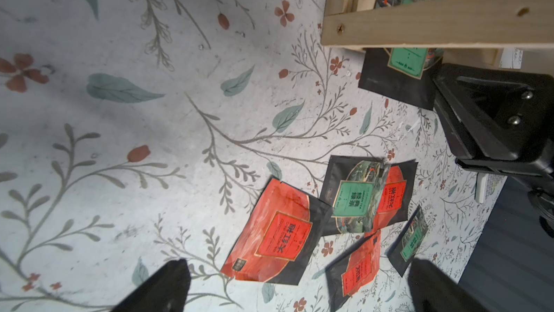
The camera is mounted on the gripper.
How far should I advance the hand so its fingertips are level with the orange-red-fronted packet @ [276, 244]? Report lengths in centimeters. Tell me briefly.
7.8cm or so.

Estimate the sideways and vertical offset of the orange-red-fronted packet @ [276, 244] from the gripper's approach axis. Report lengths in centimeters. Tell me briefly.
Move 1.6cm to the left and 7.8cm down.

